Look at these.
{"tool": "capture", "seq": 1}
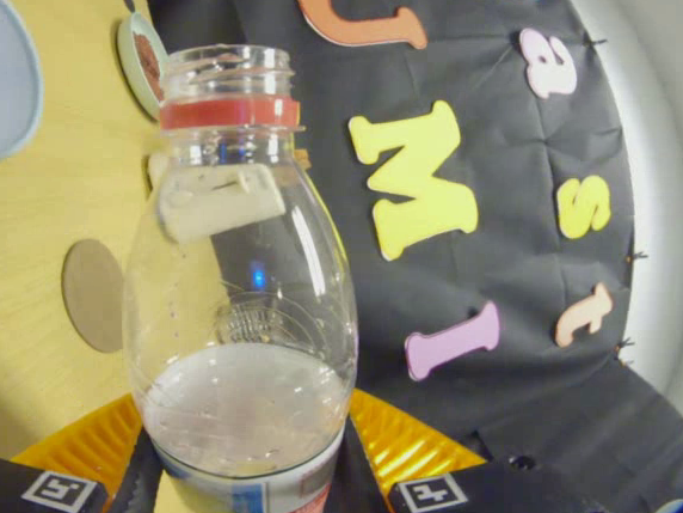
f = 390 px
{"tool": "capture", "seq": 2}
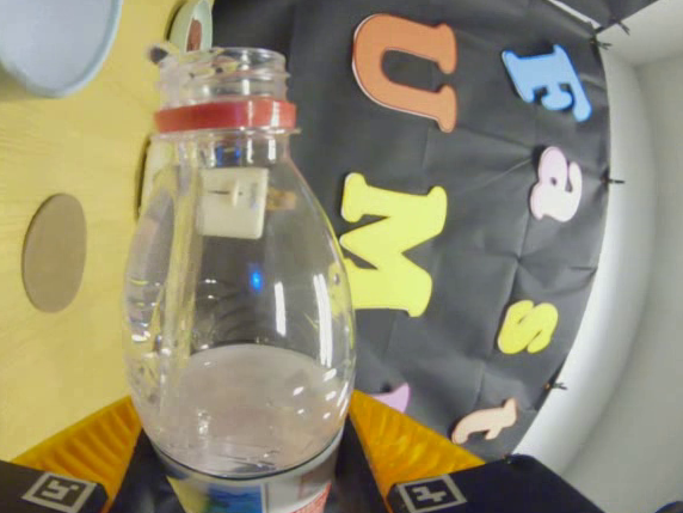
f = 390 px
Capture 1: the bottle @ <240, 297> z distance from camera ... 0.083 metres.
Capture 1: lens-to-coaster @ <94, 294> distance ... 0.310 metres.
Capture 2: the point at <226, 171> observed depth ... 0.080 metres.
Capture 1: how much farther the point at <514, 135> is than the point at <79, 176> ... 0.612 metres.
